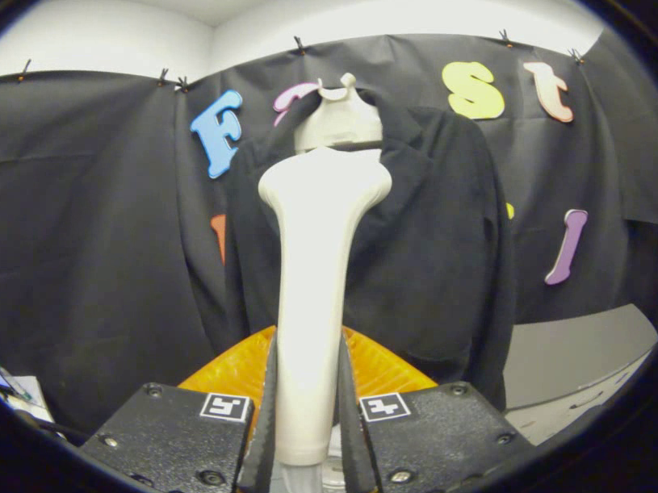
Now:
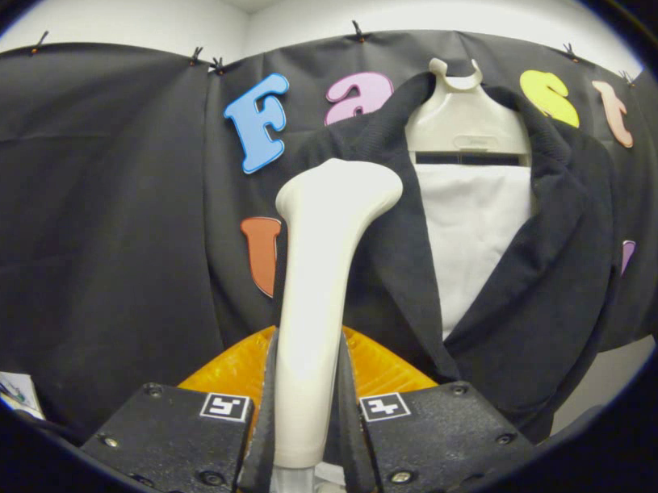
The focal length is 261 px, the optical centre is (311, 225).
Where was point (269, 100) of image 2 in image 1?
[226, 114]
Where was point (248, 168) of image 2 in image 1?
[212, 174]
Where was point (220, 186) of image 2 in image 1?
[191, 191]
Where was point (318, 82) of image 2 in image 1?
[267, 94]
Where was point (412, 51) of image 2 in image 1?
[345, 59]
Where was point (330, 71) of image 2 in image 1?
[277, 83]
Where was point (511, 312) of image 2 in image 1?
[381, 257]
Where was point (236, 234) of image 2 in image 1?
[208, 231]
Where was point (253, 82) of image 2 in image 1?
[213, 98]
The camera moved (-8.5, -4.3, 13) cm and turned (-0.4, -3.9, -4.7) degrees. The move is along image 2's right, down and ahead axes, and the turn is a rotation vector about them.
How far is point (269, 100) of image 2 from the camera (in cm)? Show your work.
Match in image 1: (226, 114)
Lens distortion: too large to triangulate
Depth ~ 77.7 cm
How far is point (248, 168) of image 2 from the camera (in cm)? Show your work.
Match in image 1: (212, 174)
Lens distortion: too large to triangulate
Depth ~ 81.0 cm
